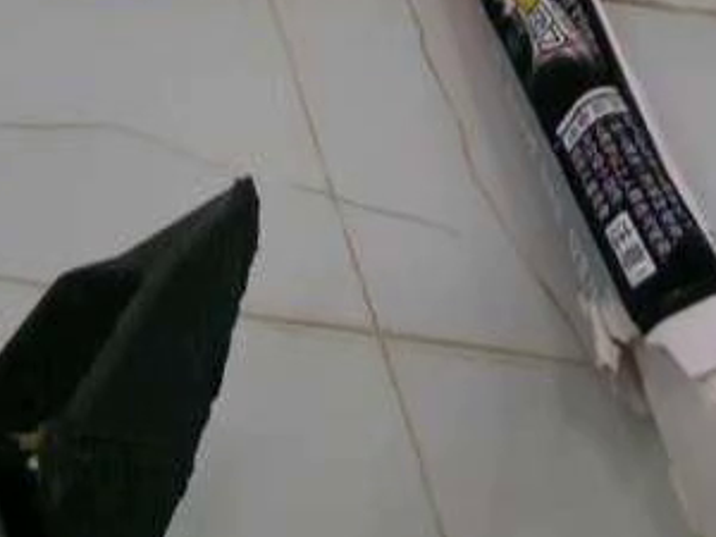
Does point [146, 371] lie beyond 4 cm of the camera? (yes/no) Yes.
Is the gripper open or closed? Can't tell from this view
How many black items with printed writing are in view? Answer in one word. One
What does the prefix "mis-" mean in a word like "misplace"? It means "wrongly" or "badly".
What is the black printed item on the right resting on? It is resting on a pale surface crossed by thin brownish lines.
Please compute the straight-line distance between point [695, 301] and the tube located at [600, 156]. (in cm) 3.7 cm.
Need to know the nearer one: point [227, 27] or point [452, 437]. Point [452, 437].
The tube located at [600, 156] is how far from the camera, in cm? 17.0 cm.
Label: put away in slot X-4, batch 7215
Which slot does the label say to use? Slot X-4
